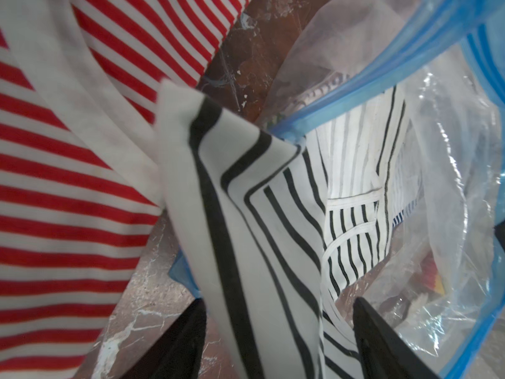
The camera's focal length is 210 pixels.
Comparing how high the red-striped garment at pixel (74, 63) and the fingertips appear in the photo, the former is higher.
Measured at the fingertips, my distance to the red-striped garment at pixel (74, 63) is 121 millimeters.
